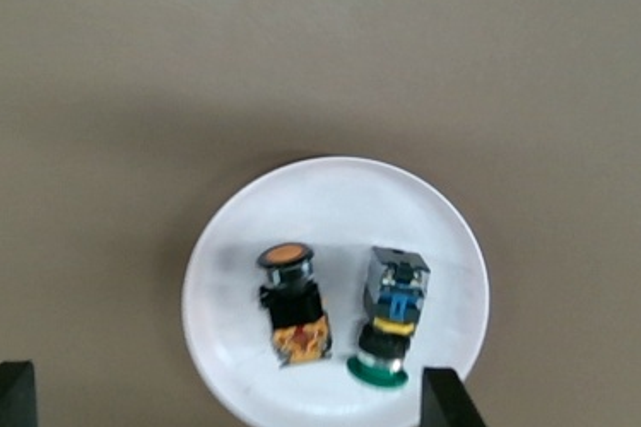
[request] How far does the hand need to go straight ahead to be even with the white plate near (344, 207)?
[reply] 0.243 meters
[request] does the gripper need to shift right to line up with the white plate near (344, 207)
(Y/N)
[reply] Y
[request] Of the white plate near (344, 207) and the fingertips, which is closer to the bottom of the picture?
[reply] the fingertips
